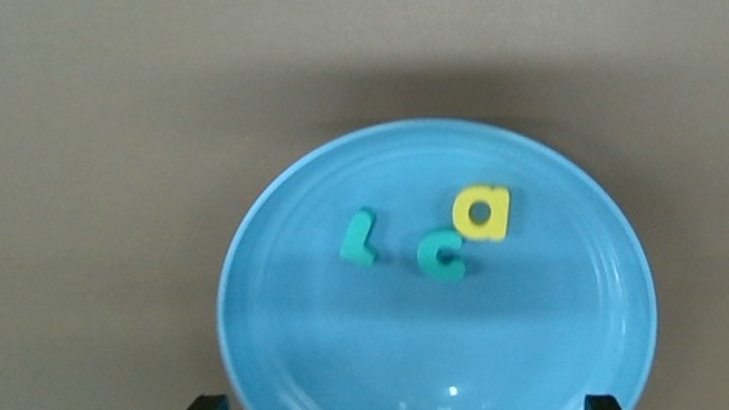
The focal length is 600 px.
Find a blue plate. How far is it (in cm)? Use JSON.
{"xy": [422, 392], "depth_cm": 30.1}
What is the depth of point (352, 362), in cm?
29.7
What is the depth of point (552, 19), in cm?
25.5
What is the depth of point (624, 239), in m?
0.258
